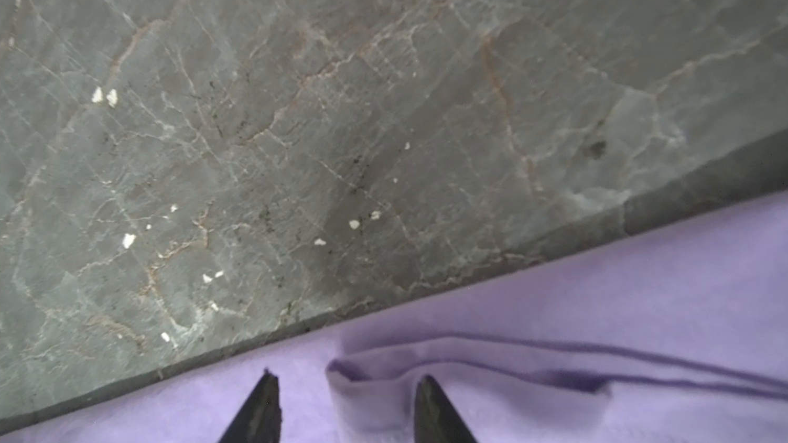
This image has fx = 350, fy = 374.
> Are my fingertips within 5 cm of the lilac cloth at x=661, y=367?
no
